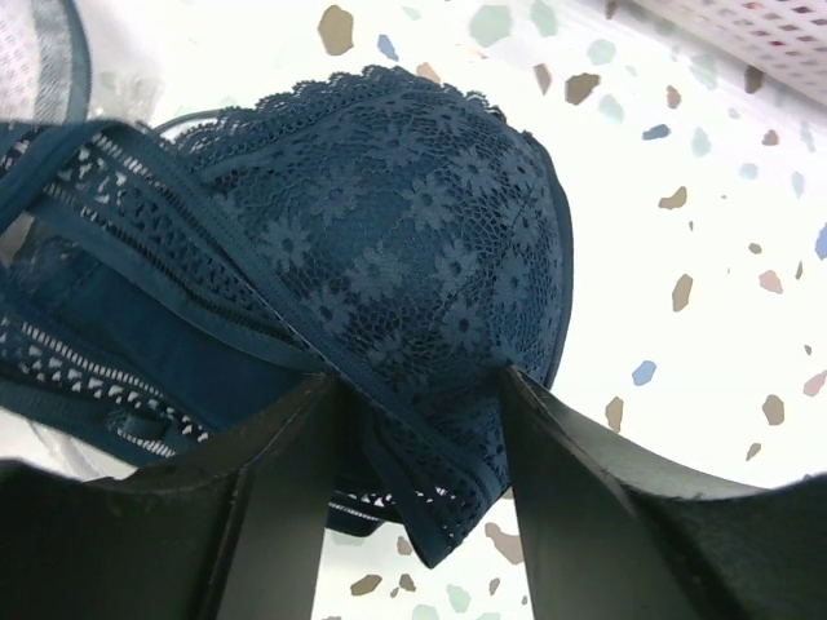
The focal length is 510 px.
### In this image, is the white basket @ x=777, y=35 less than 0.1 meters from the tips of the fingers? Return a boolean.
false

